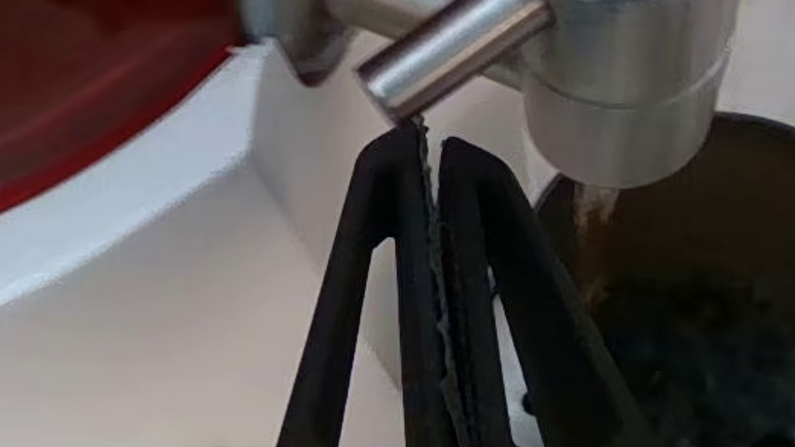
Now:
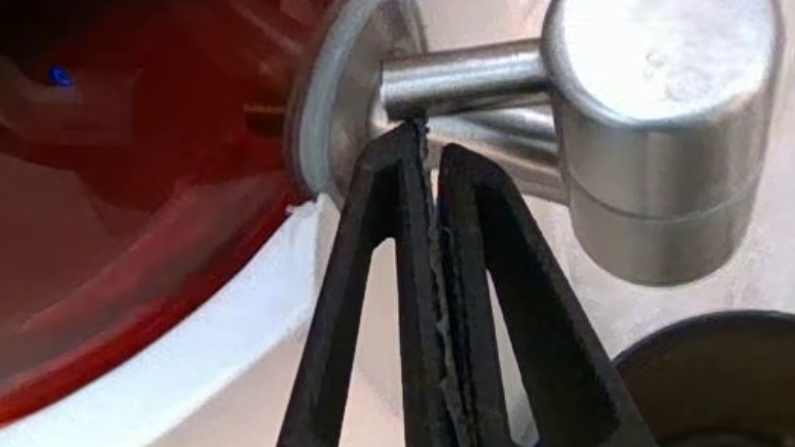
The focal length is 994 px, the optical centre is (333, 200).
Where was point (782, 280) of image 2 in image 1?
hidden
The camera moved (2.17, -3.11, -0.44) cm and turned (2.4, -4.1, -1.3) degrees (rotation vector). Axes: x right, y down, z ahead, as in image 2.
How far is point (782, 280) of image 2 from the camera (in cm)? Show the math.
Match in image 1: hidden, so can't triangulate
Depth ≈ 36.8 cm
